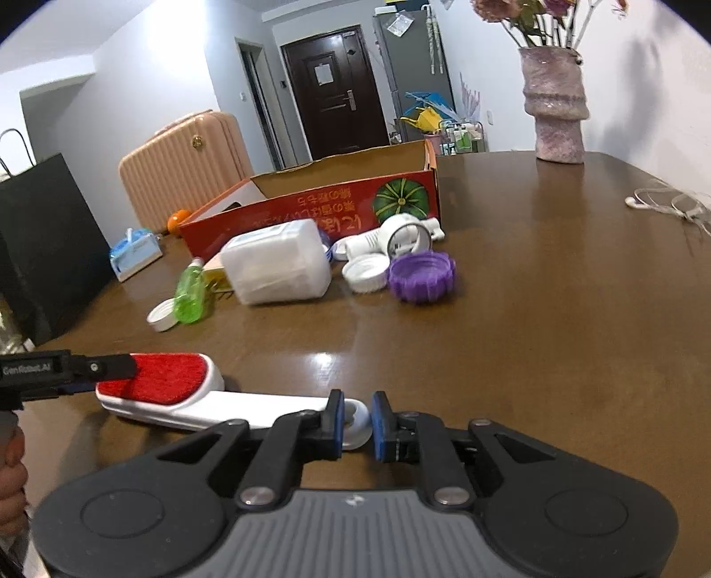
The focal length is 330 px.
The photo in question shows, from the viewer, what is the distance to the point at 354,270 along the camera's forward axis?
0.280 metres

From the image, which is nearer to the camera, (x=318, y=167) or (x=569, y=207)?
(x=569, y=207)

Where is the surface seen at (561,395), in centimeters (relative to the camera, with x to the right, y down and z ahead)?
(11.3, 4.2, 15.3)

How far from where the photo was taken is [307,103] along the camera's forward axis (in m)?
4.068

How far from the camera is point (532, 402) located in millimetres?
156

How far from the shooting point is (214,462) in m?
0.070

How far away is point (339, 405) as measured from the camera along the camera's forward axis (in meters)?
0.123

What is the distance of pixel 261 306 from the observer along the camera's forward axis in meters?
0.302

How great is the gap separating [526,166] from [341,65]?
4.611 meters

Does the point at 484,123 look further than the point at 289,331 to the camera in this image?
Yes

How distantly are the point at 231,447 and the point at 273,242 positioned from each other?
8.03 inches

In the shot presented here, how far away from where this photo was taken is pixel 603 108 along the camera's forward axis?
1.667 ft

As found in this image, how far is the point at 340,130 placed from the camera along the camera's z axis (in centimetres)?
430.1

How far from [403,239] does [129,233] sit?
54.4cm

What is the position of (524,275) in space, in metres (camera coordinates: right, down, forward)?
(0.138, -0.035, 0.246)

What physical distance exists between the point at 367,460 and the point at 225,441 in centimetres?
9.2

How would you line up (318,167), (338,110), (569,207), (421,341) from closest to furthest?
1. (421,341)
2. (569,207)
3. (318,167)
4. (338,110)

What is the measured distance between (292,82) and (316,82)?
360 mm

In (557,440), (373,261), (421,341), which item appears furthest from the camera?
(373,261)

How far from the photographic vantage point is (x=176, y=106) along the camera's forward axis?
2.217m

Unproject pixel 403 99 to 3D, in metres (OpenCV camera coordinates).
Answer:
(0.435, -2.022, 2.539)

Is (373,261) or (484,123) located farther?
(484,123)

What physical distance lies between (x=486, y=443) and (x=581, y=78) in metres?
0.688
